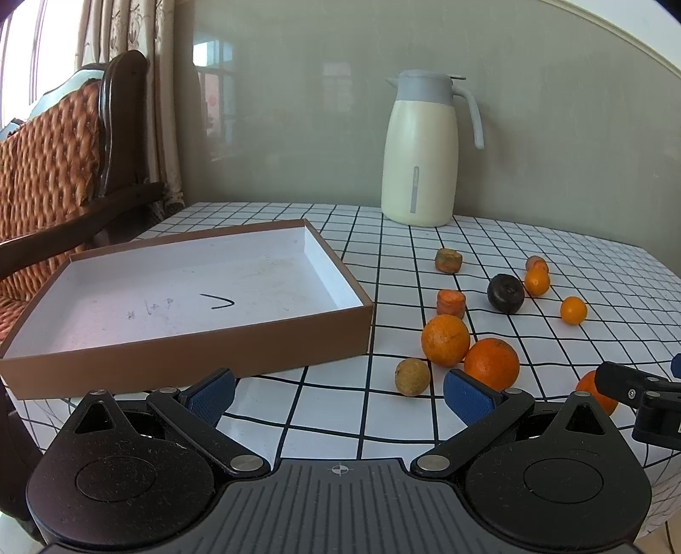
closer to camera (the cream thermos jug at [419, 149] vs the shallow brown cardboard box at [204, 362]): the shallow brown cardboard box
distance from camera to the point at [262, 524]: 4.3 centimeters
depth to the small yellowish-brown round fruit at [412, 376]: 20.1 centimeters
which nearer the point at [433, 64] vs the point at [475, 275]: the point at [475, 275]
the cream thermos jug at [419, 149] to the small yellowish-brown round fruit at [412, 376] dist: 39.3 centimeters
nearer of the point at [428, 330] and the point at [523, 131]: the point at [428, 330]
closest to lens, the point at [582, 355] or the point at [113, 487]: the point at [113, 487]
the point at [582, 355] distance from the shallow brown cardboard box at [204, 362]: 32.9 centimeters
